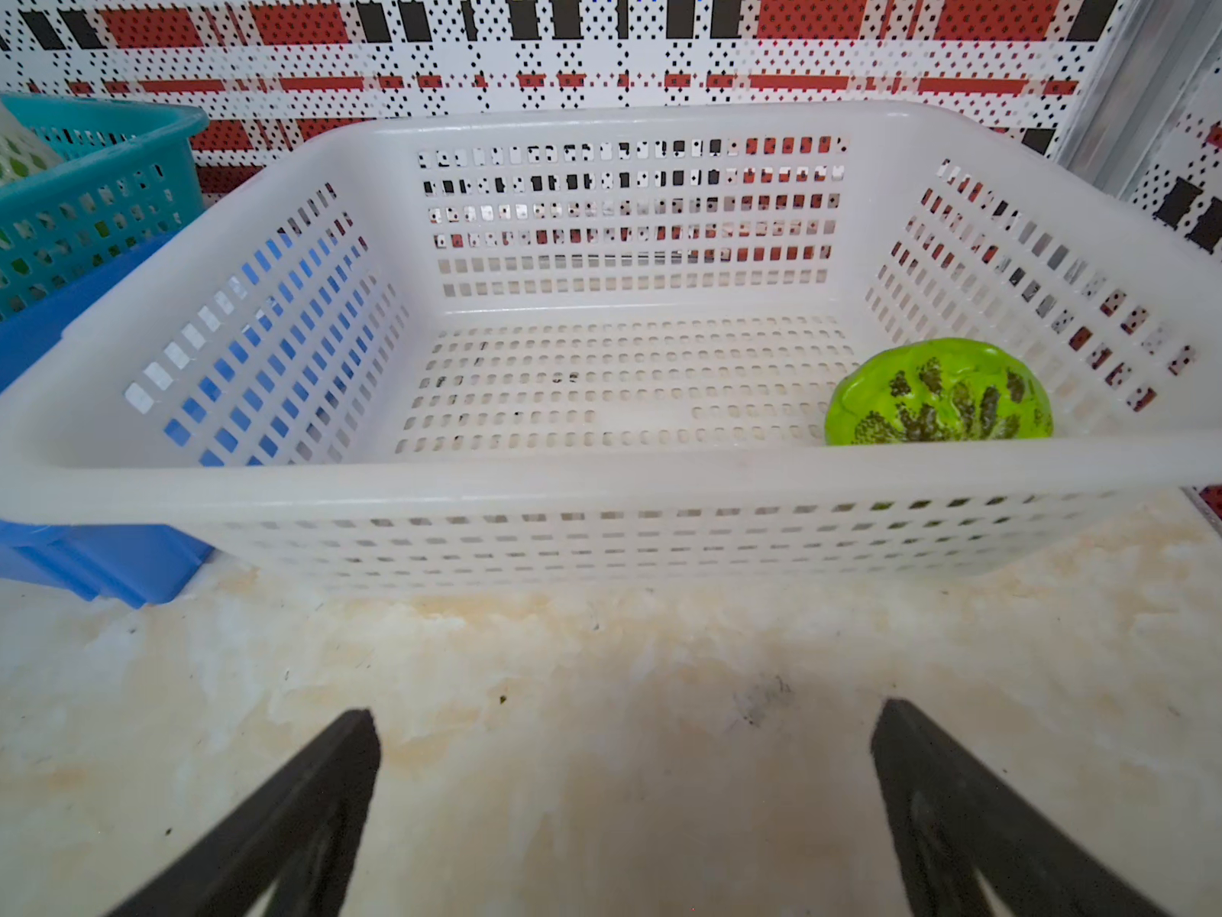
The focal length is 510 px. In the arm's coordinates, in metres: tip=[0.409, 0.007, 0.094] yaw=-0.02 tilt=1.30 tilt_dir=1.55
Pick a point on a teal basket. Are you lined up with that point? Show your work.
Teal basket: at (6, 256)
Spot straight below the gripper: (619, 861)
Gap right in the picture ~ -0.281 m
Gap up in the picture ~ 0.189 m
Picture right, in the arm's axes = (cos(yaw), sin(yaw)) = (cos(-0.02), sin(-0.02)) = (1.000, -0.020)
Picture up, in the arm's axes = (-sin(yaw), cos(yaw)) = (0.020, 1.000)
Move = gap right * picture right + gap up * picture up = -0.281 * (1.000, -0.020) + 0.189 * (0.020, 1.000) = (-0.277, 0.195) m
New position = tip + move = (0.409, 0.007) + (-0.277, 0.195) = (0.132, 0.202) m
Distance to move = sqrt((-0.277)**2 + 0.195**2) = 0.339 m
Lined up (within 0.02 m)? 0.339 >= 0.02, so no
